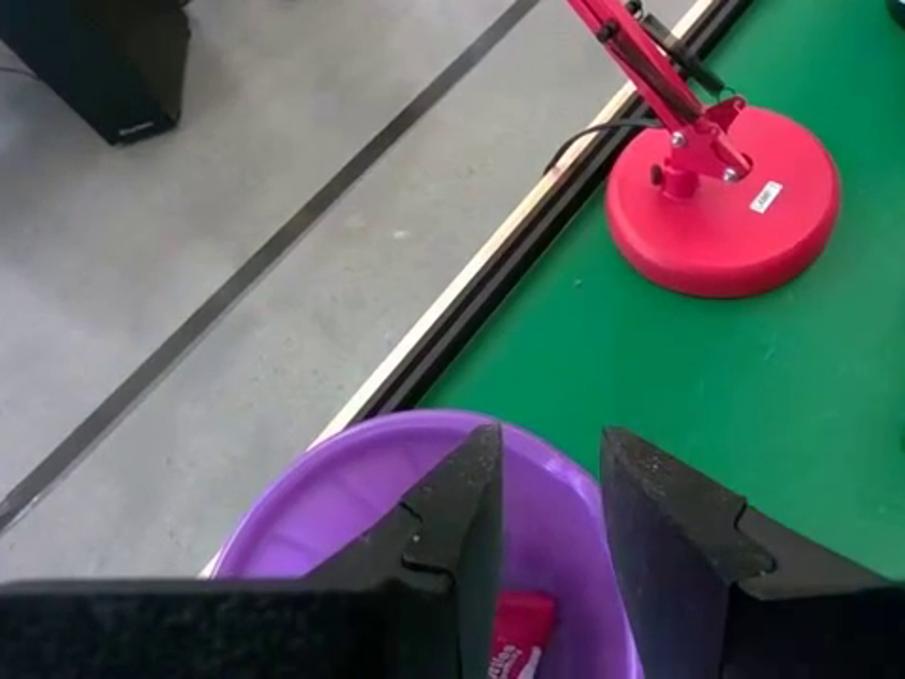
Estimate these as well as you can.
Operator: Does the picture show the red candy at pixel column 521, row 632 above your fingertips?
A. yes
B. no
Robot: B. no
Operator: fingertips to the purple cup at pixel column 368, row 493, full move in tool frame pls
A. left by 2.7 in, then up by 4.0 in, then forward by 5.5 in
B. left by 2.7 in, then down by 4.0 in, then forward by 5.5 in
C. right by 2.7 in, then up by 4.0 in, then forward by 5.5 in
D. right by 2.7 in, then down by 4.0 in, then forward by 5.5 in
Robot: B. left by 2.7 in, then down by 4.0 in, then forward by 5.5 in
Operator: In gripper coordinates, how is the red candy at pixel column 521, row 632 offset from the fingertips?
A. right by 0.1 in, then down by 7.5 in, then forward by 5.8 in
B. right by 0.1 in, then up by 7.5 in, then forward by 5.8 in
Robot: A. right by 0.1 in, then down by 7.5 in, then forward by 5.8 in
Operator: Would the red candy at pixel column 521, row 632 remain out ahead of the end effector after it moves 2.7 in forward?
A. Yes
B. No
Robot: A. Yes
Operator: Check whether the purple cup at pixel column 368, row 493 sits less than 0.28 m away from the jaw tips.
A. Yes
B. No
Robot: A. Yes
